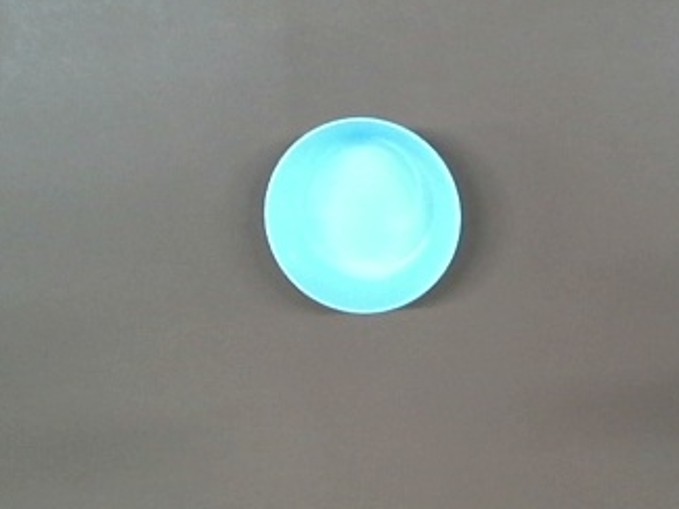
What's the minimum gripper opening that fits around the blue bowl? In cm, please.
Approx. 12 centimetres
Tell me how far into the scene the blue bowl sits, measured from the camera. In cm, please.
Approx. 53 centimetres
